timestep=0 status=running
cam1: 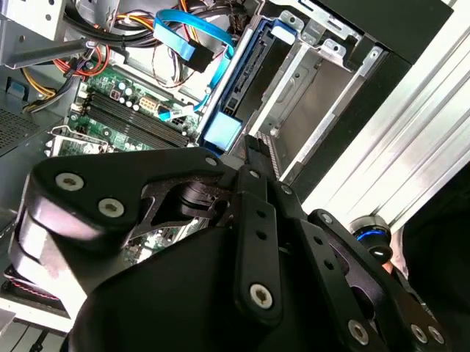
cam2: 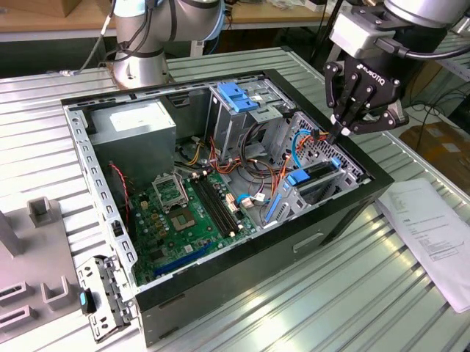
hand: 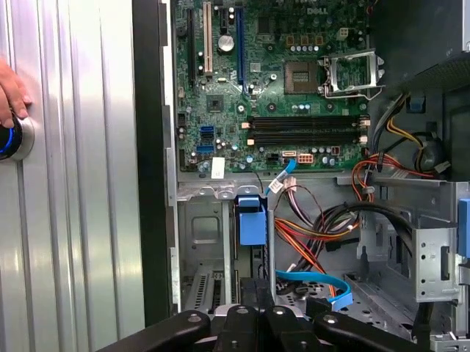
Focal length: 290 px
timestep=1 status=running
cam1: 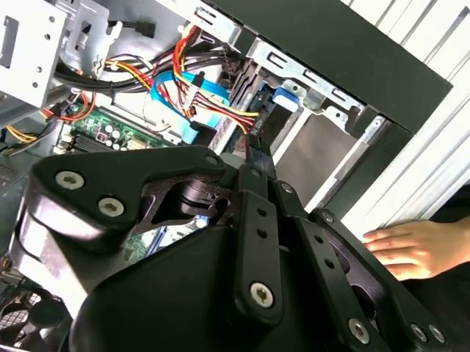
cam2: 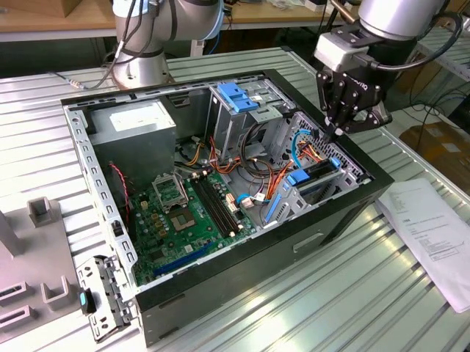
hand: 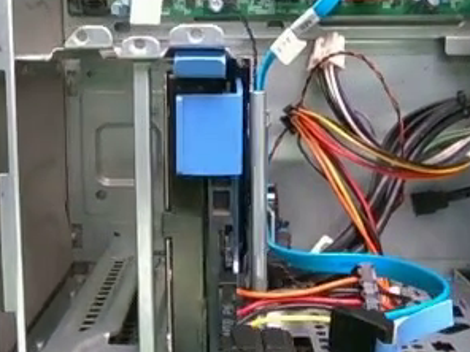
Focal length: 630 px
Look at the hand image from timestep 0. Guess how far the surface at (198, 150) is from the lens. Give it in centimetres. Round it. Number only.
36
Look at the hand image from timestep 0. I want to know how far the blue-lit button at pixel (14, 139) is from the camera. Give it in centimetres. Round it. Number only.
35
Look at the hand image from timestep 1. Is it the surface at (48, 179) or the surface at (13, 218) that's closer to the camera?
surface at (13, 218)
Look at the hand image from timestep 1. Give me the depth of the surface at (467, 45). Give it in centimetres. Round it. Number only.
33
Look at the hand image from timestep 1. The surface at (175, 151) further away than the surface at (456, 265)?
no
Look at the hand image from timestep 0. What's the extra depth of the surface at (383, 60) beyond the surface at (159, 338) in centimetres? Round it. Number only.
25
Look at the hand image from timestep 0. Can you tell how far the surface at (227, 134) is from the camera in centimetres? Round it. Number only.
37
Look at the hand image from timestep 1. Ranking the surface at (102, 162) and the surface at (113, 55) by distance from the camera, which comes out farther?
surface at (102, 162)
